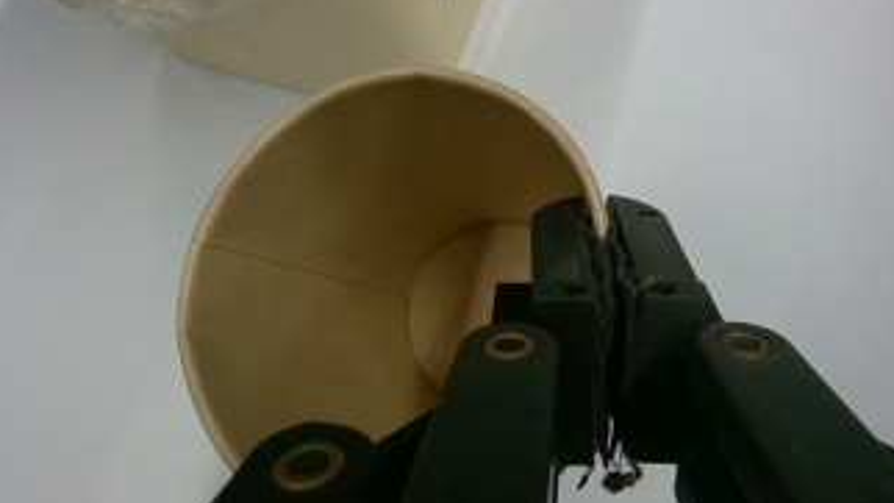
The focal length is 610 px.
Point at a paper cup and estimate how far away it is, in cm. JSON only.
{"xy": [362, 237], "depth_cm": 15.4}
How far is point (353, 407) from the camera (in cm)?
14.0
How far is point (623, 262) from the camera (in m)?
0.093
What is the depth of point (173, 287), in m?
0.243
